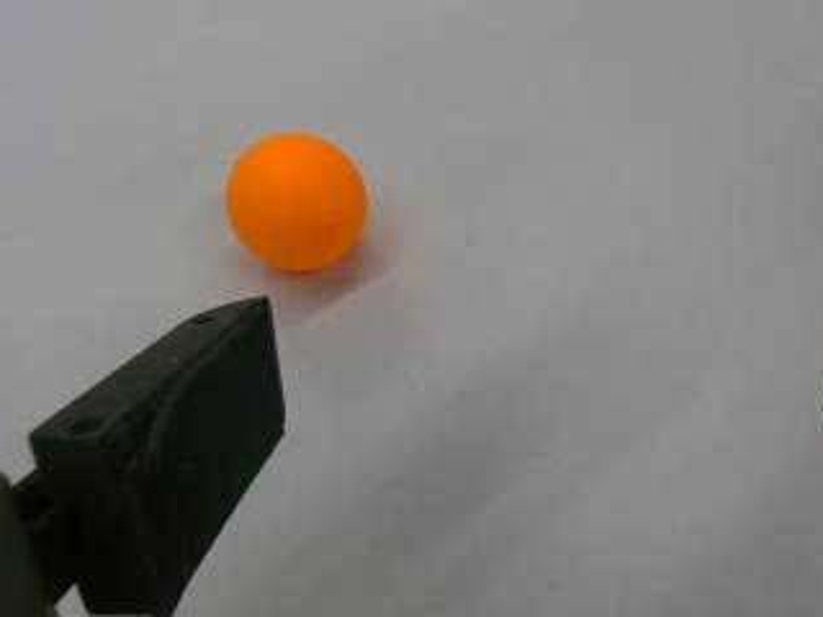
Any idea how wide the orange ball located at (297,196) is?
About 3.8 cm.
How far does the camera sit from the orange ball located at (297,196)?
15.4 cm or so.
